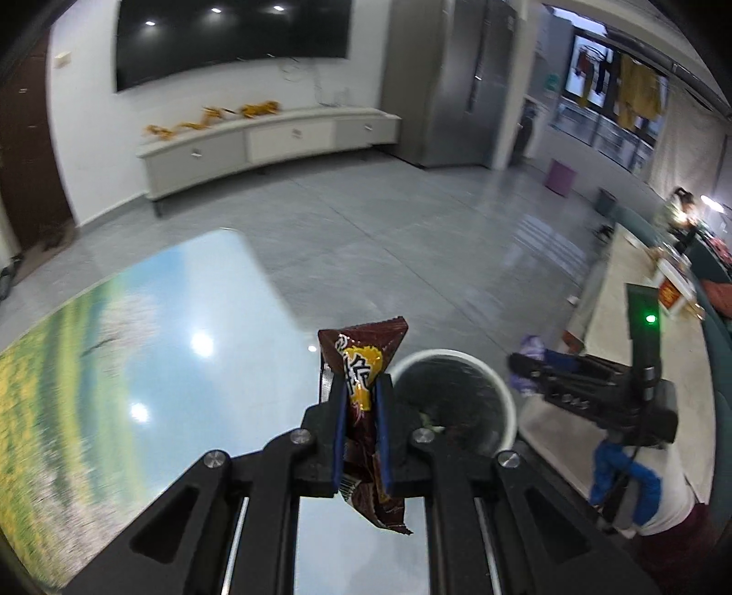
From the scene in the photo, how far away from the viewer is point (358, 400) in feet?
0.331

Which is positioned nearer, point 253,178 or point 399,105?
point 253,178

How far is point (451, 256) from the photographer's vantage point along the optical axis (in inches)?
47.35

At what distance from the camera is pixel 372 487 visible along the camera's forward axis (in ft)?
0.289

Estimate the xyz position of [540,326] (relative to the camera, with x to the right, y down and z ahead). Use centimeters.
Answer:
(72.4, 7.0, 97.5)

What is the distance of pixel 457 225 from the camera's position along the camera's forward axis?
141.7 centimetres

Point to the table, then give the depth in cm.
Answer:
(160,357), 22.8 cm

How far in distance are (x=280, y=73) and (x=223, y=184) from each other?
0.875 meters

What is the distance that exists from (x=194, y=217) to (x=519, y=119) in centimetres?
307.4

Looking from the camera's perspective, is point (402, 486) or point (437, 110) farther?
point (437, 110)

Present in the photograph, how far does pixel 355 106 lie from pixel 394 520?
2454 millimetres

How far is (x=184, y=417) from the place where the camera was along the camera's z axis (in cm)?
19.4

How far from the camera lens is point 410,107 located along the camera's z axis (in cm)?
172.8

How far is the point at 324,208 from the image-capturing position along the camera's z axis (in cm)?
138.4

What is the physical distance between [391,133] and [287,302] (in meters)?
1.772

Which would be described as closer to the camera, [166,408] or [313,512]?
[313,512]

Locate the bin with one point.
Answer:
[503,389]

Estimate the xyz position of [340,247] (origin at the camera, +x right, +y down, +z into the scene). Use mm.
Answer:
(-91, -253, 1151)

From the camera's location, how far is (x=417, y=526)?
15.8cm
